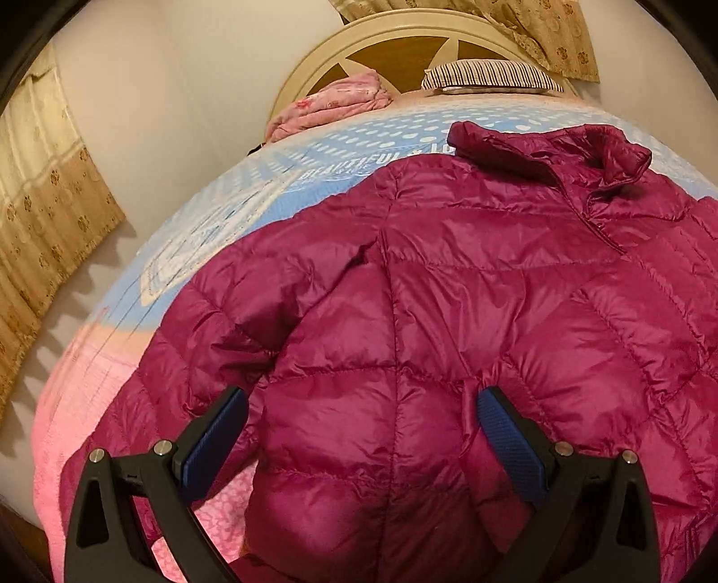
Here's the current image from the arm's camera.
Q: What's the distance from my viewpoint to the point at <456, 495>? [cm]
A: 7.9 cm
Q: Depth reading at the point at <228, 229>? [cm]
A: 36.4 cm
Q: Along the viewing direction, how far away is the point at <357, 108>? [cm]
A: 91.5 cm
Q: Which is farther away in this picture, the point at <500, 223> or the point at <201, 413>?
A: the point at <500, 223>
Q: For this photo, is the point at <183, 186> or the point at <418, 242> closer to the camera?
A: the point at <418, 242>
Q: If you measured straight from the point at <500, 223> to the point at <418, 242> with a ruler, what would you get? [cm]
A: 5.4 cm
